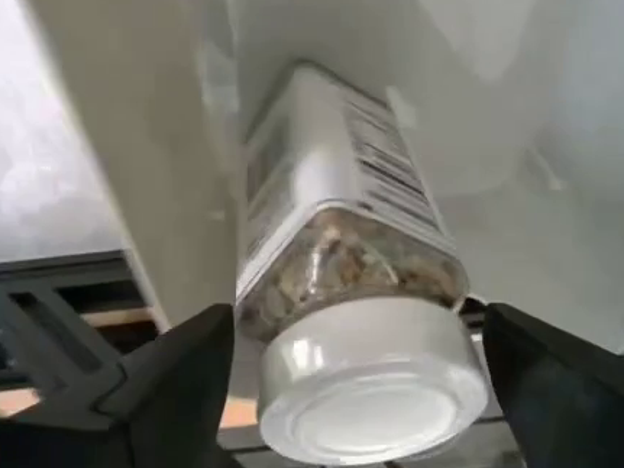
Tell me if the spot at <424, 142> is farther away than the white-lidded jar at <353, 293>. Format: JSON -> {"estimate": true}
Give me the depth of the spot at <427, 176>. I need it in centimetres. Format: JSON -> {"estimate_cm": 19.8}
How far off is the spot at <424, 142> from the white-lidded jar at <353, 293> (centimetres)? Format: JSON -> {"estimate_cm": 11.1}
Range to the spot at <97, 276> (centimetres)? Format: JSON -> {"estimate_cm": 20.9}
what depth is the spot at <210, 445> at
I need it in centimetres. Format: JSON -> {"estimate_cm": 8.8}
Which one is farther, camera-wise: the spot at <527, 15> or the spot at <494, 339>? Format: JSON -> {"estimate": "spot at <527, 15>"}
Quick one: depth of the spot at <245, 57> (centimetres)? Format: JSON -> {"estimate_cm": 15.7}
